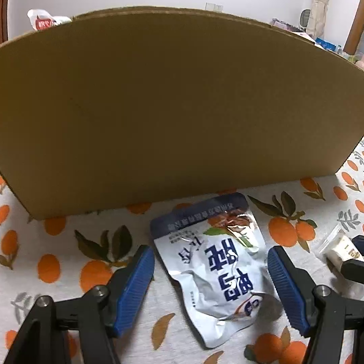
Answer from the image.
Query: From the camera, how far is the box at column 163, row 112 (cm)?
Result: about 9.4 cm
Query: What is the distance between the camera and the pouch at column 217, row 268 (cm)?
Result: about 10.3 cm
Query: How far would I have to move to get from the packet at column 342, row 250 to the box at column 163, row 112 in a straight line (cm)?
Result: about 14.9 cm
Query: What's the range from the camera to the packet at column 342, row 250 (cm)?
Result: about 11.1 cm
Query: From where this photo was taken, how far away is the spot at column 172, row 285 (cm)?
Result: about 11.2 cm
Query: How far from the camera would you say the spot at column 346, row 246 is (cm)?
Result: about 11.1 cm
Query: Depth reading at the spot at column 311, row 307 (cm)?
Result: about 5.7 cm
